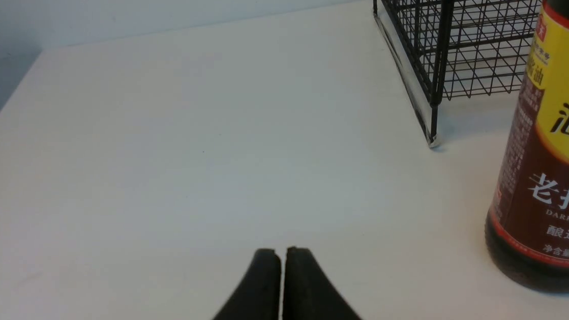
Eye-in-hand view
Comparing how far the spot at pixel 334,169 and the spot at pixel 378,235 are from the camera, the farther is the spot at pixel 334,169.
The camera is separated from the spot at pixel 464,229 by 284 millimetres.
The straight-line distance between the spot at pixel 384,9 and the spot at pixel 378,235 is 326 millimetres.
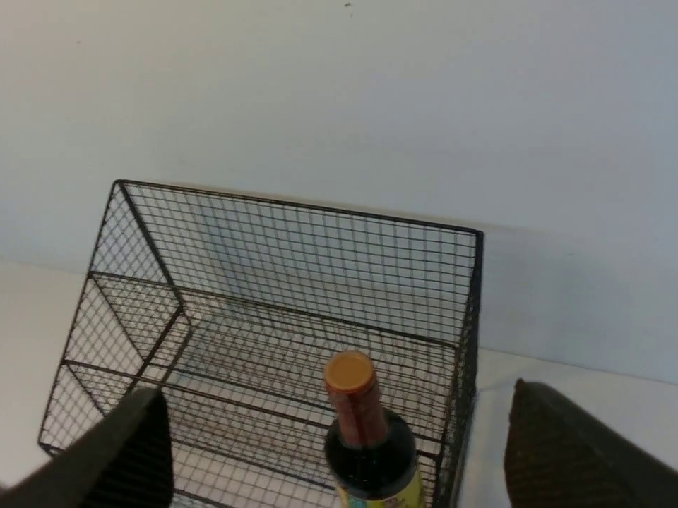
Comparing how far the spot at pixel 38,233 and the spot at pixel 227,200 are from the camera, the farther is the spot at pixel 38,233.
The camera is separated from the spot at pixel 579,101 by 490 millimetres.
The straight-line distance between the spot at pixel 579,101 and the spot at pixel 38,233 is 712 millimetres.
